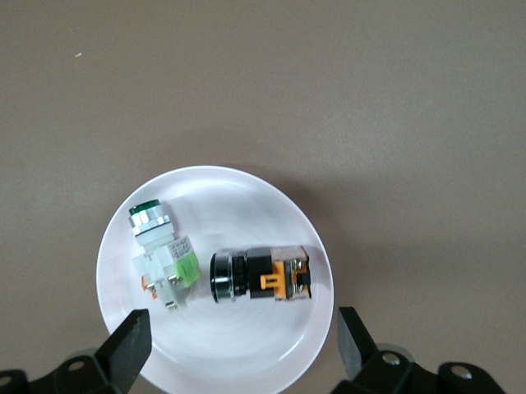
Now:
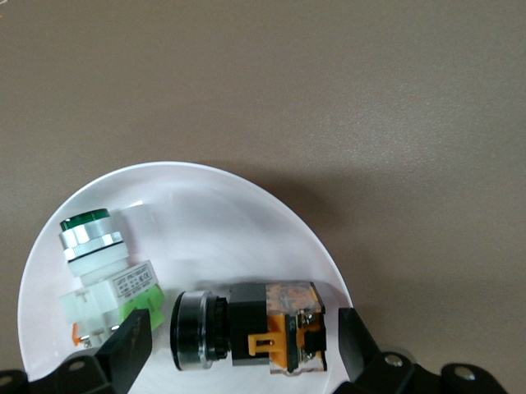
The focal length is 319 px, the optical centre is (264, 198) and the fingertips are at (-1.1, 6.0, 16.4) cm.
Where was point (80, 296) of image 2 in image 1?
[147, 257]
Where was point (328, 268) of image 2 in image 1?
[313, 237]
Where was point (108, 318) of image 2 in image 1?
[166, 271]
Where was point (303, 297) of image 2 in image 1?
[296, 253]
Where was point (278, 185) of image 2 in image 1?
[278, 181]
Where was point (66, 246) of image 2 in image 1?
[134, 225]
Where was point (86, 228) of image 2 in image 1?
[147, 213]
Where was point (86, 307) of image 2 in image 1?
[152, 264]
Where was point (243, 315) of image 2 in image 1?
[257, 263]
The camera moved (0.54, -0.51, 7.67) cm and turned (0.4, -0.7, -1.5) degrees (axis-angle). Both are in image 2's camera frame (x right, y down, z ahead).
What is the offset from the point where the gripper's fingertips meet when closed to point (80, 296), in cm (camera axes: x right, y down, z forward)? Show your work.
In image 1: (147, 257)
Lens distortion: small
Without the rotation = (147, 257) rotated by (-0.4, 0.7, 1.5) degrees = (150, 256)
Shift in x = 150 - 80 = 70 px
Pixels from centre = 150 - 264 = -114 px
Depth = (focal length * move right - pixels from centre * move ahead) / shift = (319 * 0.54 - (-114) * 7.67) / 70 = (172.26 - (-874.38)) / 70 = 1046.64 / 70 = 15.0 cm
Right of the camera ≈ -8.8 cm
Down from the camera ≈ 4.7 cm
Offset = (right, down, depth) - fingertips = (-8.8, 4.7, 15.0) - (-1.1, 6.0, 16.4) = (-7.7, -1.3, -1.4) cm
Between the fingers? no
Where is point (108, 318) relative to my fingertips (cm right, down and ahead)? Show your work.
In image 1: (166, 271)
Lens distortion: small
Without the rotation = (166, 271) rotated by (-0.4, 0.7, 1.5) degrees = (168, 271)
Shift in x = 168 - 108 = 60 px
Pixels from centre = 168 - 264 = -96 px
Depth = (focal length * move right - pixels from centre * move ahead) / shift = (319 * 0.54 - (-96) * 7.67) / 60 = (172.26 - (-736.32)) / 60 = 908.58 / 60 = 15.1 cm
Right of the camera ≈ -7.5 cm
Down from the camera ≈ 5.8 cm
Offset = (right, down, depth) - fingertips = (-7.5, 5.8, 15.1) - (-1.1, 6.0, 16.4) = (-6.4, -0.2, -1.3) cm
Between the fingers? no
